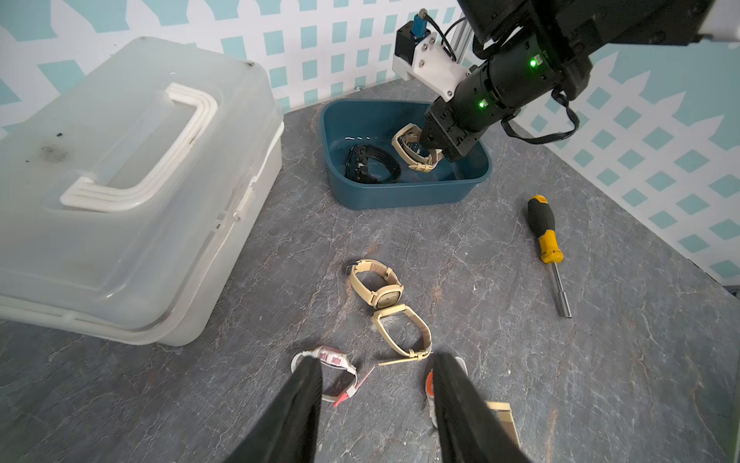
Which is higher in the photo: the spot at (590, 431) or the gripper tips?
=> The gripper tips
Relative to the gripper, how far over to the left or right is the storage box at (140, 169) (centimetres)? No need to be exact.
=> left by 18
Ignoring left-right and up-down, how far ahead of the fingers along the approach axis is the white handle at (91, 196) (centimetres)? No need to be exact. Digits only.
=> 10
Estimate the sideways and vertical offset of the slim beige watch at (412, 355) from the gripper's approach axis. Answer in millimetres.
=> right by 41 / down by 147
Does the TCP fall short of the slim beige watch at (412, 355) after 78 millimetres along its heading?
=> Yes
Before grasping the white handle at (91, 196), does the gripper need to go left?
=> Yes
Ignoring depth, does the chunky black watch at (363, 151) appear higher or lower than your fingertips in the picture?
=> Higher
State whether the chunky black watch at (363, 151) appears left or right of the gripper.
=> left
